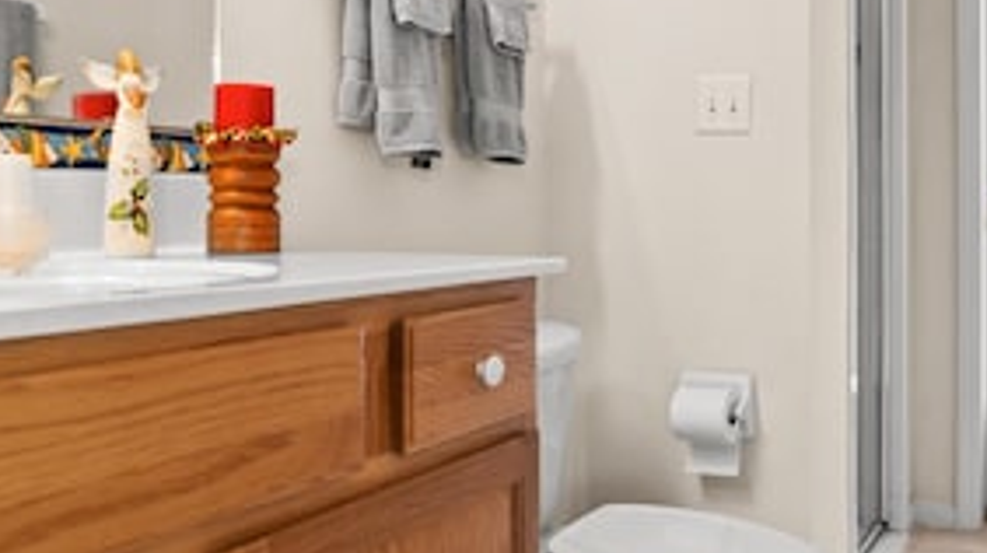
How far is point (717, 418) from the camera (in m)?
2.07
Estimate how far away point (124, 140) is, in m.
1.20
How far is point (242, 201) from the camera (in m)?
1.38
